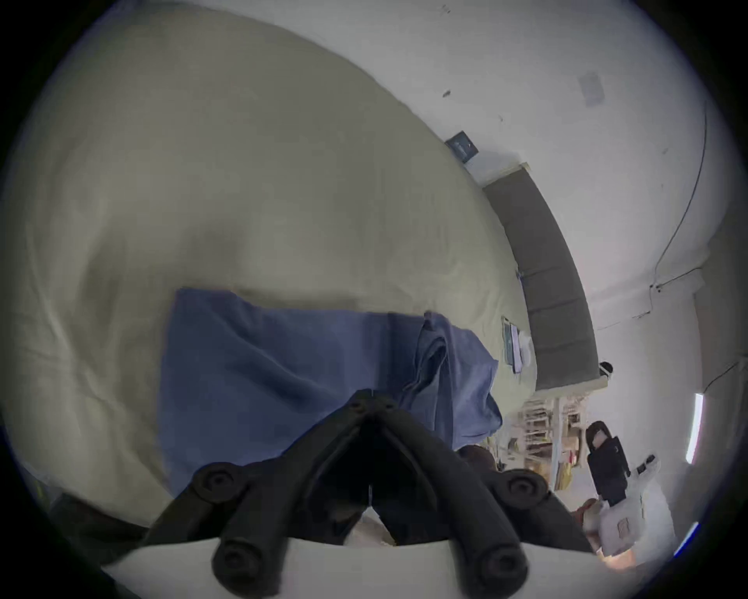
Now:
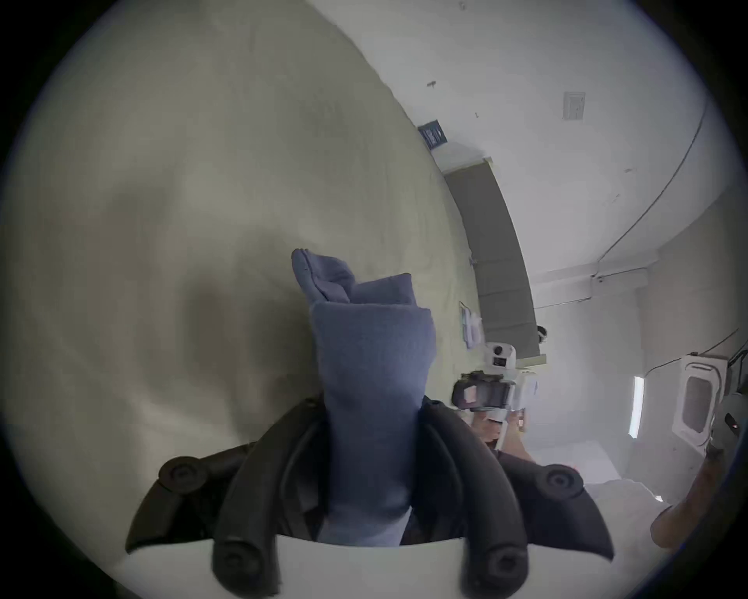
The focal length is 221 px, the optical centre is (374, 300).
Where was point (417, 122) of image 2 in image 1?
[444, 136]
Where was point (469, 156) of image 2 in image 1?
[505, 164]
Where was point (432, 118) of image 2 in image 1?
[457, 129]
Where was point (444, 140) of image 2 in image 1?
[475, 151]
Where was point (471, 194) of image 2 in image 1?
[511, 203]
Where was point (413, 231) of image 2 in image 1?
[422, 224]
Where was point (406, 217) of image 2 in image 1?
[412, 209]
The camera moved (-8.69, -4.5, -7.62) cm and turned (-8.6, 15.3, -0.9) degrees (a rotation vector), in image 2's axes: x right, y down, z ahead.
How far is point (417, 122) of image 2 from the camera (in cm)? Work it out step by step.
Same point in image 1: (444, 136)
Lens distortion: too large to triangulate
Estimated depth ≈ 88.9 cm
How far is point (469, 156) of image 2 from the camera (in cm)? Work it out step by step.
Same point in image 1: (505, 164)
Lens distortion: too large to triangulate
Estimated depth ≈ 111.5 cm
